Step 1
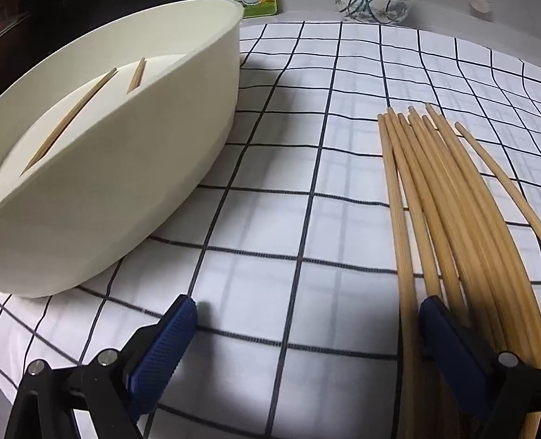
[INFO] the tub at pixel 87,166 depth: 3.3 inches
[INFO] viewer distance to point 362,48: 10.4 inches
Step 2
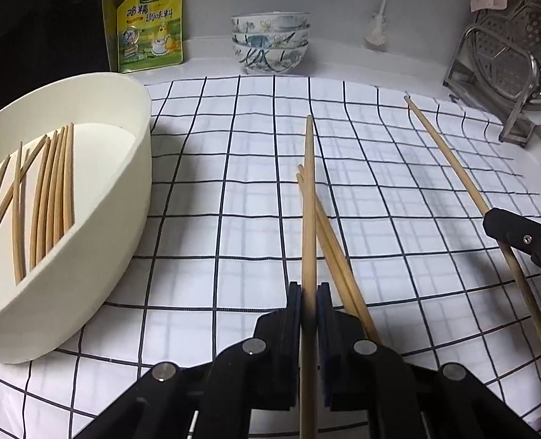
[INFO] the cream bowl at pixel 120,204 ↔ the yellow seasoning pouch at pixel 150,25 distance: 17.2 inches
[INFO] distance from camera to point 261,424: 5.1 inches
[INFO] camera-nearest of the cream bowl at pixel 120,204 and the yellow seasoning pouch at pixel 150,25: the cream bowl
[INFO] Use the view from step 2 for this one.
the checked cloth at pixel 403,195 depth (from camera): 10.0 inches
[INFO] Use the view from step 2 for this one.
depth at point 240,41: 14.0 inches
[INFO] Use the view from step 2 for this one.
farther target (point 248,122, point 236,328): point 248,122
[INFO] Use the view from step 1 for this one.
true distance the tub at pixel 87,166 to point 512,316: 7.2 inches
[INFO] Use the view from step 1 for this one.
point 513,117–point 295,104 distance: 8.2 inches
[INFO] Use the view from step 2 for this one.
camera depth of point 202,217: 8.8 inches
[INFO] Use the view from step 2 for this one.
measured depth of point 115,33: 15.2 inches
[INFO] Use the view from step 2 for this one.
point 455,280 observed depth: 7.6 inches
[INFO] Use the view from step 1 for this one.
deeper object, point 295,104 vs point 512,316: point 295,104
